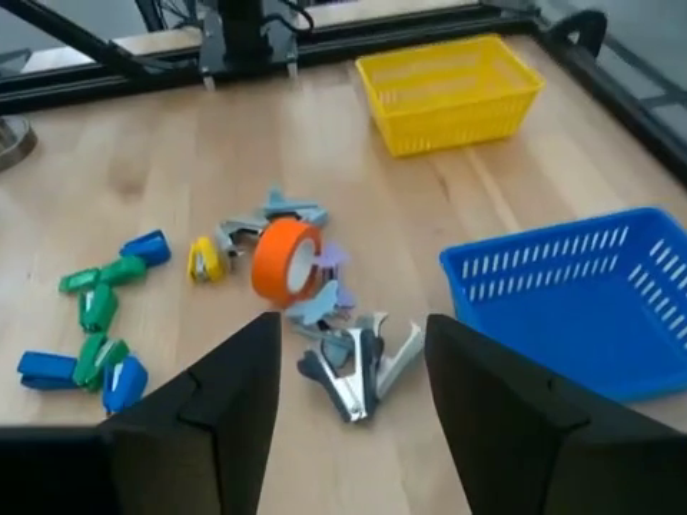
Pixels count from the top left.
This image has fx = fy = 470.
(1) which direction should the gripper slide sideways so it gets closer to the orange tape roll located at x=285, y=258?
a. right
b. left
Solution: b
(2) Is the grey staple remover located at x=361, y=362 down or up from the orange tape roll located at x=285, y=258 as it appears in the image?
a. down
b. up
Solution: a
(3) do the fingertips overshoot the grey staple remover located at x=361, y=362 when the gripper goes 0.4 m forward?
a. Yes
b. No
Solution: a
